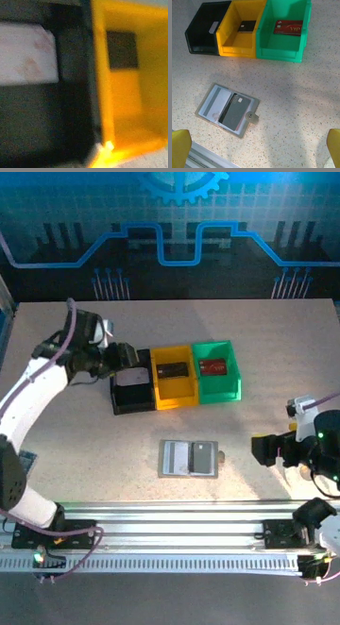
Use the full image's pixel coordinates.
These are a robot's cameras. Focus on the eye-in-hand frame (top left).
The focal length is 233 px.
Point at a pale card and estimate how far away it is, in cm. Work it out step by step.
Location: (3, 53)
Endpoints: (1, 21), (3, 86)
Size in pixels = sqrt((3 - 1)^2 + (86 - 21)^2) = 65 px
Real size: about 6.5 cm
Distance = focal length * real size / size in pixels = 233 * 6.5 / 65 = 23.3 cm
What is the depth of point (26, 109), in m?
0.247
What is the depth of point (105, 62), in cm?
21.6
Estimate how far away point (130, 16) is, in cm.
25.2
